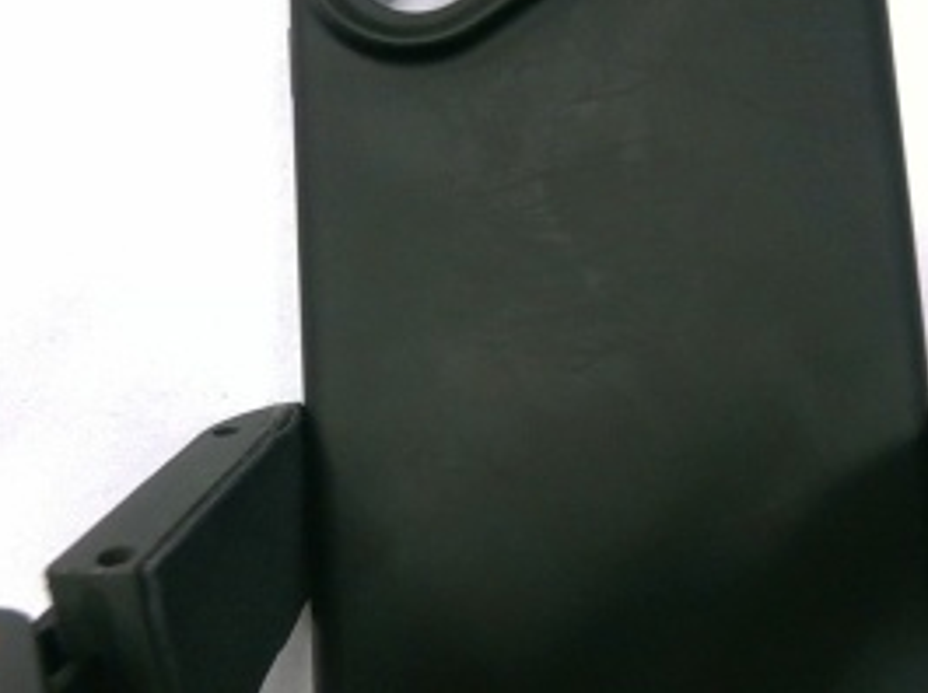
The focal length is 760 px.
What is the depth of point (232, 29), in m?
0.11
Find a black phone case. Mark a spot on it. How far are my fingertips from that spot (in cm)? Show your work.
Where the fingertips would meet: pixel (621, 442), depth ~ 11.4 cm
Black phone case: pixel (632, 568), depth ~ 8.5 cm
Forward = object depth - fingertip depth = 8.5 - 11.4 = -2.9 cm
Right of the fingertips ~ -0.1 cm
Down from the fingertips ~ 1.2 cm
Total distance = sqrt(forward**2 + right**2 + down**2) = sqrt((-2.9)**2 + (-0.1)**2 + 1.2**2) = 3.1 cm
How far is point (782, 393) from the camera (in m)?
0.09
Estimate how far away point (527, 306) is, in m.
0.09
